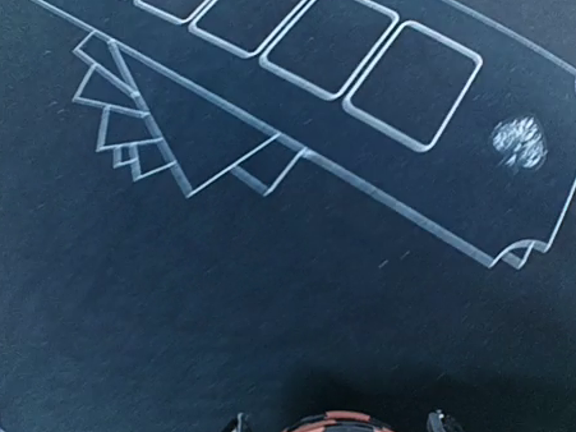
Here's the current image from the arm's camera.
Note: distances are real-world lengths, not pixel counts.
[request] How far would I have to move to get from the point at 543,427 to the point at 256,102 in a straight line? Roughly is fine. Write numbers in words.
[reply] Fourteen centimetres
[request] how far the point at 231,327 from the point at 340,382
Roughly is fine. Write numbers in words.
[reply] Four centimetres
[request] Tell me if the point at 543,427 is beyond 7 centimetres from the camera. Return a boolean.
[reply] True
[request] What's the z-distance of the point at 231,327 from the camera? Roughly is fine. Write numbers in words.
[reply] Thirteen centimetres
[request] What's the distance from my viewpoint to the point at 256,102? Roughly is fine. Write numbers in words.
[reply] Fourteen centimetres
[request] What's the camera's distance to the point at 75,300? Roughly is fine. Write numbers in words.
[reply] Thirteen centimetres
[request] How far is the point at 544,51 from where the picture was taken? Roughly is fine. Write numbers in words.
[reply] Fourteen centimetres
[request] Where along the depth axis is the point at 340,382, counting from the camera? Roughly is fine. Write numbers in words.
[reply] Twelve centimetres
